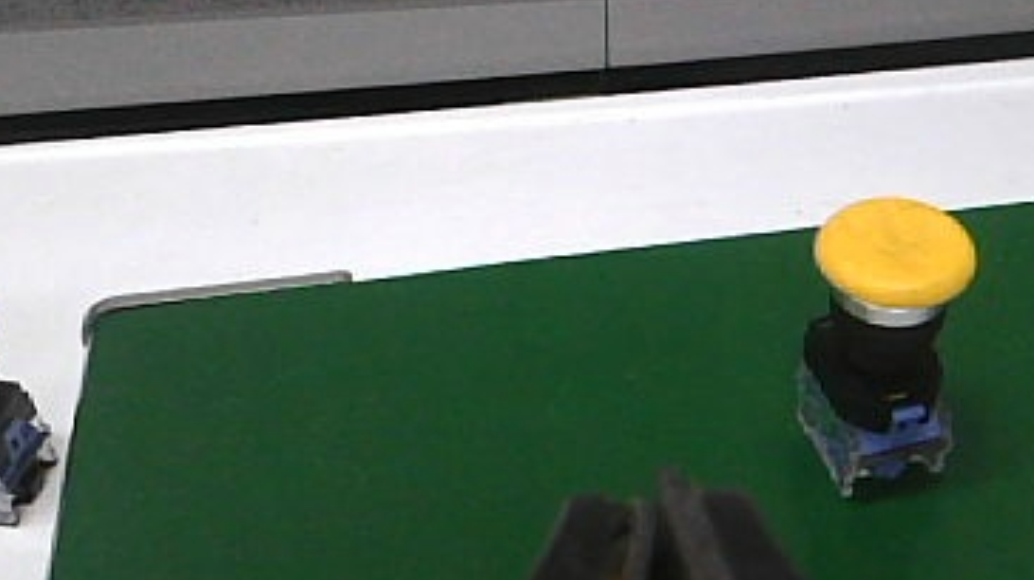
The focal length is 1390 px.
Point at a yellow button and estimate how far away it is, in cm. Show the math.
Location: (887, 251)
Endpoints: (816, 251), (972, 251)
Size in pixels = 972 - 816 = 156 px
Real size ≈ 3.6 cm
Distance from the camera = focal length × real size / size in pixels = 1390 × 3.6 / 156 = 32.1 cm
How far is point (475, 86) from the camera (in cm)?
62.0
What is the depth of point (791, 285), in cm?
43.0
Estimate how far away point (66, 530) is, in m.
0.360
